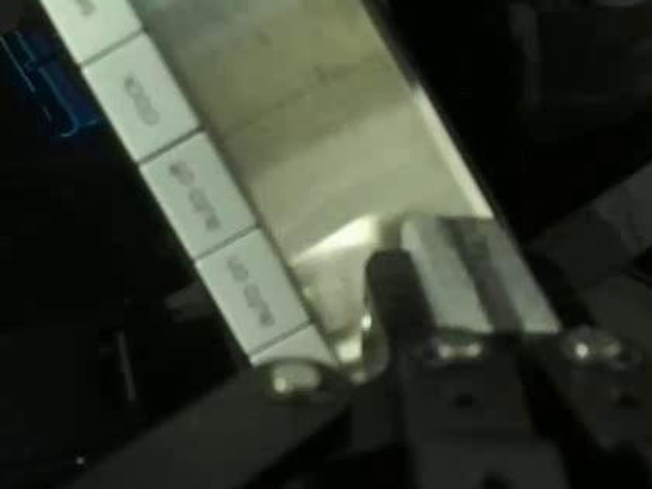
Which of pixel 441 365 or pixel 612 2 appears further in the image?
pixel 612 2

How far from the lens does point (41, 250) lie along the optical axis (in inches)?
6.48

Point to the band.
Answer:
[266,19]

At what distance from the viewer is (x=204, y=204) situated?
16.6 centimetres

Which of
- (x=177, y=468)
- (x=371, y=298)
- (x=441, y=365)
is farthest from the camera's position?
(x=371, y=298)

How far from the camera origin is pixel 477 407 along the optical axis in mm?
119

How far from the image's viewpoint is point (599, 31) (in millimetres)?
191

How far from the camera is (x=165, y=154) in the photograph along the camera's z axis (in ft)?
0.54

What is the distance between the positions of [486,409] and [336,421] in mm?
16

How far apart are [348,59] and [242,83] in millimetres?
17

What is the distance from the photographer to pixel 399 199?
17.5cm

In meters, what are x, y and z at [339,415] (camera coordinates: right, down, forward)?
(0.001, 0.017, 0.117)

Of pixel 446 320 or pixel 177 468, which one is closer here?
pixel 177 468

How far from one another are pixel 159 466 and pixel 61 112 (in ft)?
0.24

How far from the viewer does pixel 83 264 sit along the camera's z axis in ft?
0.55

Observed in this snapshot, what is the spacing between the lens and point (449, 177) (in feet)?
0.58

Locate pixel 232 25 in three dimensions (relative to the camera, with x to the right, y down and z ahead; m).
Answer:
(-0.014, -0.033, 0.169)

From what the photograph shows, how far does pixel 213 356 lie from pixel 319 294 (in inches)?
0.73
